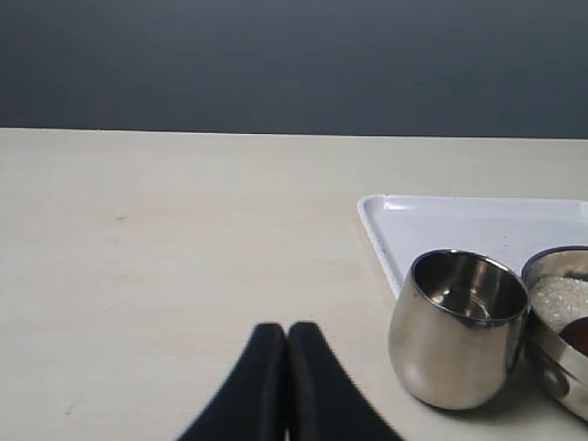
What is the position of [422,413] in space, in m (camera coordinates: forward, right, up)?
(0.365, 0.079, -0.118)

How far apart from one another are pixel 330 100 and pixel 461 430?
2.121 ft

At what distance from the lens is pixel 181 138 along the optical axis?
68.7cm

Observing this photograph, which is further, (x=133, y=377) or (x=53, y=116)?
(x=53, y=116)

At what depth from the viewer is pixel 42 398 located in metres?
0.346

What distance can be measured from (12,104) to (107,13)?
0.206 metres

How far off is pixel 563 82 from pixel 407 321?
0.743 m

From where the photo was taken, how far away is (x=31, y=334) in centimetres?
39.0

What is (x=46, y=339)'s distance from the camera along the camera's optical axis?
1.271ft

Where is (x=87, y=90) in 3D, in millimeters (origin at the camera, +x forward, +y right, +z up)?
(866, -309, 194)

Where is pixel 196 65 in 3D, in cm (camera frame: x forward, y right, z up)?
(86.5, -14.6, 23.1)

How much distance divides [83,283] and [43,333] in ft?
0.183

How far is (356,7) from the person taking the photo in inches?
33.20

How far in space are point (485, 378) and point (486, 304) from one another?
0.223ft

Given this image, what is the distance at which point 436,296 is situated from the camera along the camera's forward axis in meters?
0.409

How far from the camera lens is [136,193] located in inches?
22.27

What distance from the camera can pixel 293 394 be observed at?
3.81 inches

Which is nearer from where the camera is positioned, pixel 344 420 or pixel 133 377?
pixel 344 420

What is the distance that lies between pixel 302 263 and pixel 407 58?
0.522 m

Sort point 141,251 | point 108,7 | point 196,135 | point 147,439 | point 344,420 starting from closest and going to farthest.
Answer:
point 344,420
point 147,439
point 141,251
point 196,135
point 108,7

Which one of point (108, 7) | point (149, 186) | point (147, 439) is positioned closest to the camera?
point (147, 439)

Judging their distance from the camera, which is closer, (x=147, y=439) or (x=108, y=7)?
(x=147, y=439)

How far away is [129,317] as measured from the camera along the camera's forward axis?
1.360 feet
